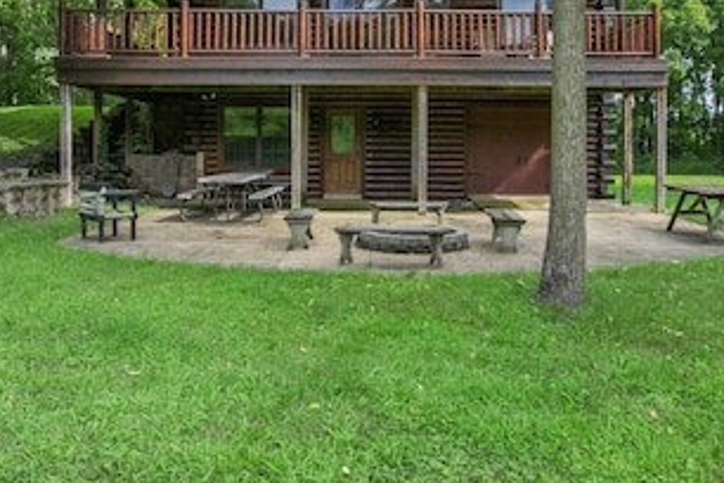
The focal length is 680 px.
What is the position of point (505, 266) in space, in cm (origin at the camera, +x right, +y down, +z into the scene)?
(173, 26, 829)

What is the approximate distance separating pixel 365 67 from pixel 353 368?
869cm

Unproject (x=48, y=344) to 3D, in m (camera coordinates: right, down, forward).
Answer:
(-2.37, 0.75, 5.29)

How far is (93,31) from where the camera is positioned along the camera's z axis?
12.6 metres

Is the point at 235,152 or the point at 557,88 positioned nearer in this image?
the point at 557,88

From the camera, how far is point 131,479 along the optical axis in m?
3.42

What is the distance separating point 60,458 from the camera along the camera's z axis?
3594 mm

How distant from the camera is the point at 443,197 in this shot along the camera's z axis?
16374 mm

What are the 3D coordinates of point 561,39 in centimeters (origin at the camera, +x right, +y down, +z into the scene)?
(181, -184, 595)

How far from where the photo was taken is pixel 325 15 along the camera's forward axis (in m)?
12.5

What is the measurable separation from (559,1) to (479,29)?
707 cm

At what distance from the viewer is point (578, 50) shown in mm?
5965

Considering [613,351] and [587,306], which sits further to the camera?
[587,306]

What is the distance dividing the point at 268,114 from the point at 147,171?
10.2 ft

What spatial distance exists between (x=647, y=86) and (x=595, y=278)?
648 cm

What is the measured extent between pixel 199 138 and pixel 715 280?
11.8 metres

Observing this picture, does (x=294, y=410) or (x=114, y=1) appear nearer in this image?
(x=294, y=410)

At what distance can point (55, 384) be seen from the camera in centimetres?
453

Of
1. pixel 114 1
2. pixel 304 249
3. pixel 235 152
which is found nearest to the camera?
pixel 304 249

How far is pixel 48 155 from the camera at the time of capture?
16.1 metres

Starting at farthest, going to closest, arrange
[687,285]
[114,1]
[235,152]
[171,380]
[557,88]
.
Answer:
[114,1] → [235,152] → [687,285] → [557,88] → [171,380]

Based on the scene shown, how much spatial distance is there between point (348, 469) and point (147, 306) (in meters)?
3.37

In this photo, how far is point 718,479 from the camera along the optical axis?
11.5 feet
